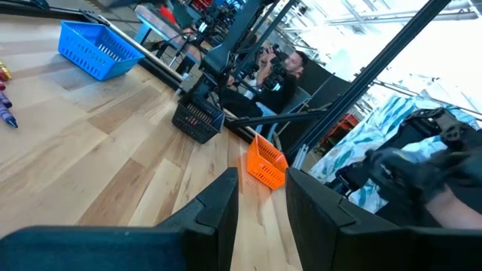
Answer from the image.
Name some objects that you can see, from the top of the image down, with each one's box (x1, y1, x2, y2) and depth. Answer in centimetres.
blue plastic basket: [58, 21, 144, 81]; 43.7 cm
blue chair: [255, 87, 312, 142]; 215.4 cm
orange plastic basket: [247, 135, 288, 190]; 59.3 cm

